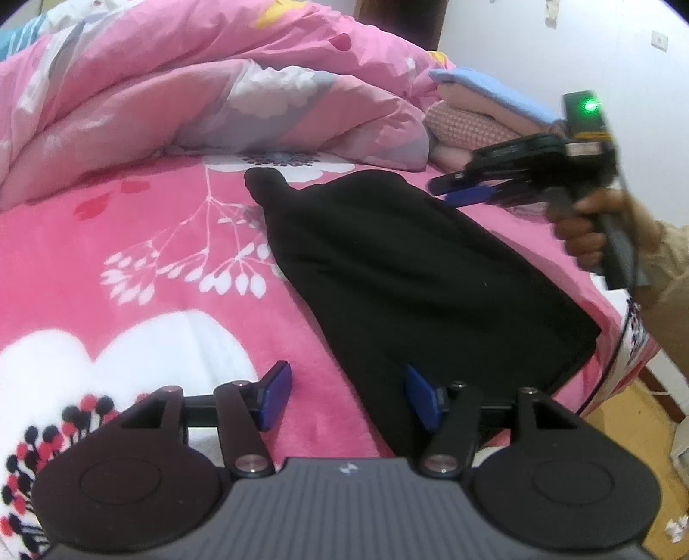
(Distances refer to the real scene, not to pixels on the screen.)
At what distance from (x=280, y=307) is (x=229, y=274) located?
50 mm

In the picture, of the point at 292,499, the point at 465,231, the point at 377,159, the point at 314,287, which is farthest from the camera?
the point at 377,159

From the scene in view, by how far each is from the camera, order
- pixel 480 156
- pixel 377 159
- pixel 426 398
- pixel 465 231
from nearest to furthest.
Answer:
pixel 426 398
pixel 480 156
pixel 465 231
pixel 377 159

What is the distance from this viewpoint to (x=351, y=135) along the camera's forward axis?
505 mm

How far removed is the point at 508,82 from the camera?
1.293 metres

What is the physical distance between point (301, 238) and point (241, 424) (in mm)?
168

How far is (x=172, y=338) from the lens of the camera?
0.521 ft

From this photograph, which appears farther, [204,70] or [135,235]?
[204,70]

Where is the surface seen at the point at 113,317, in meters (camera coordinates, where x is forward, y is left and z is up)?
(0.160, 0.144, -0.015)

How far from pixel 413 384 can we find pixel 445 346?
0.171 ft

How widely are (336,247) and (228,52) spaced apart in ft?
1.280

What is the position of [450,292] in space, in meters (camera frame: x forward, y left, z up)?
(0.208, -0.070, 0.001)

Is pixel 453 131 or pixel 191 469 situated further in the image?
pixel 453 131

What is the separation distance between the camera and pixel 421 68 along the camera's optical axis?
599mm

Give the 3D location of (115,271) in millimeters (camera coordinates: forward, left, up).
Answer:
(195, 173, 17)

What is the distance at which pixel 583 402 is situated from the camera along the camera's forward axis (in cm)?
20.5

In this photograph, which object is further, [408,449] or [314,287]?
[314,287]

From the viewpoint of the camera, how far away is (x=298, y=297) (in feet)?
0.683

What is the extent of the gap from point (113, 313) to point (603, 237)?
0.361 metres

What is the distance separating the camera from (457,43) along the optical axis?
1.497 meters

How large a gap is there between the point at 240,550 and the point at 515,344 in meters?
0.205

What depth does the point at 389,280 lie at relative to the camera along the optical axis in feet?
0.677

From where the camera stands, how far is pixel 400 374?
158 millimetres
